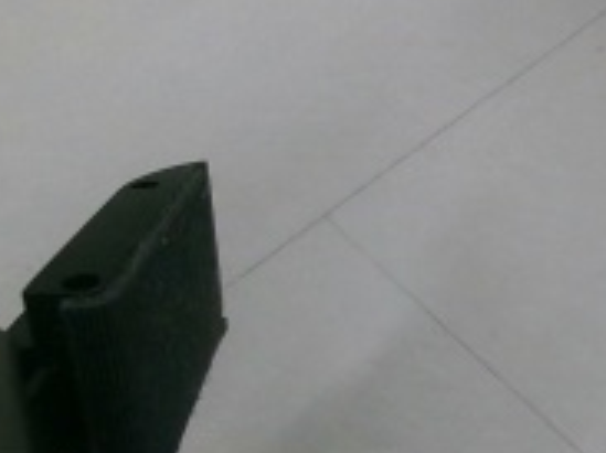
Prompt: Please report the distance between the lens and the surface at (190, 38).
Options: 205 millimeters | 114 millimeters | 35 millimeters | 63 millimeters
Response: 205 millimeters

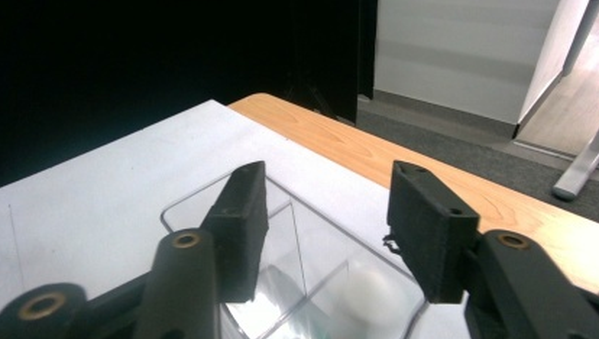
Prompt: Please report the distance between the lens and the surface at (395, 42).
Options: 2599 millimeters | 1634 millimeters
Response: 1634 millimeters

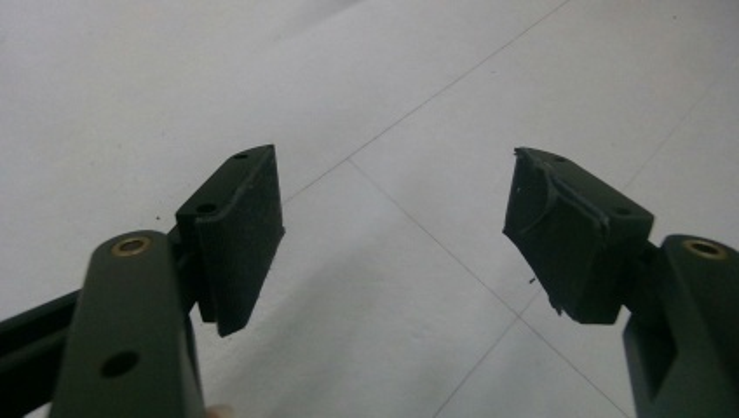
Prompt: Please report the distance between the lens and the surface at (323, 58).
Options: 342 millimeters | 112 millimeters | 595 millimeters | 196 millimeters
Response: 196 millimeters

